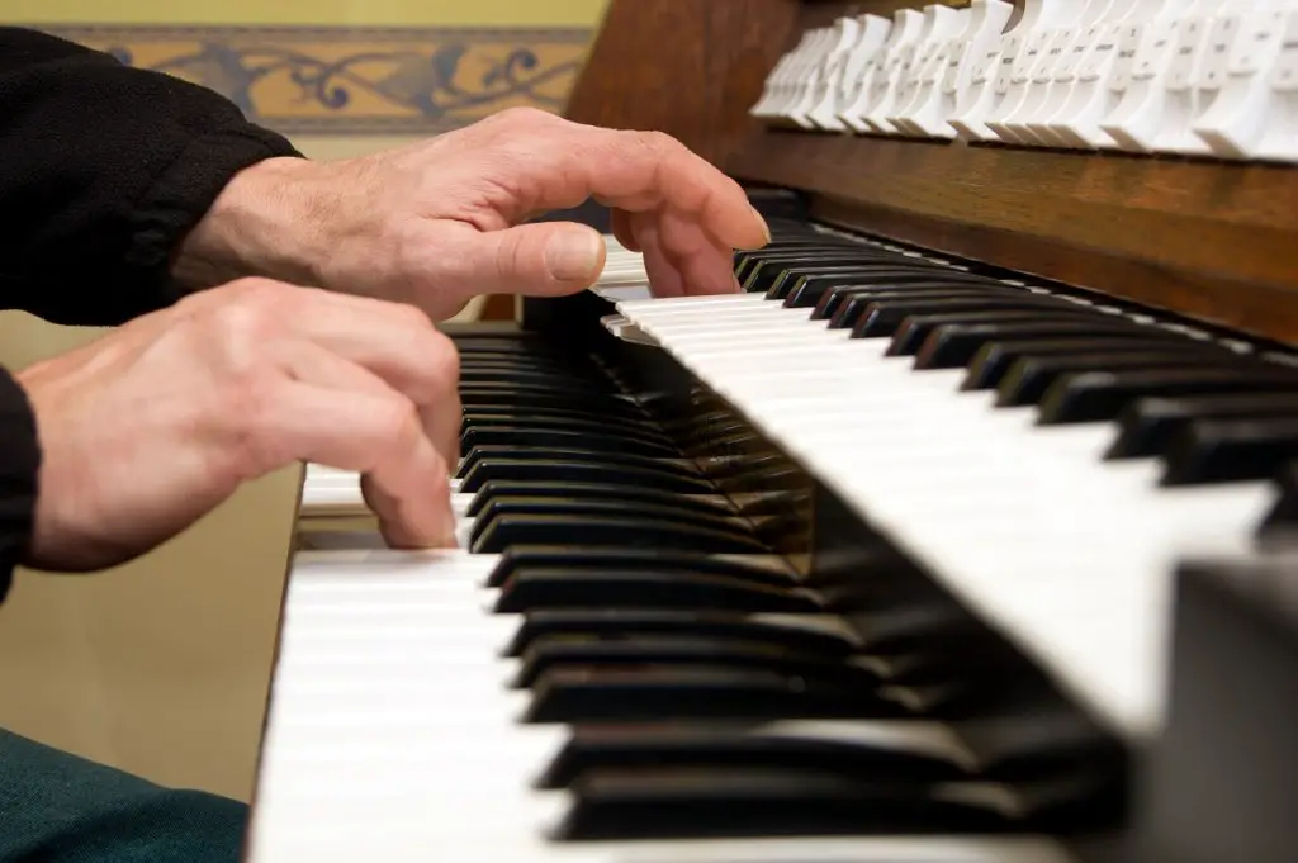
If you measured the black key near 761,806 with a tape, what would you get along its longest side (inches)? 3 in
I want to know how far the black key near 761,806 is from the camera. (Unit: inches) 18 in
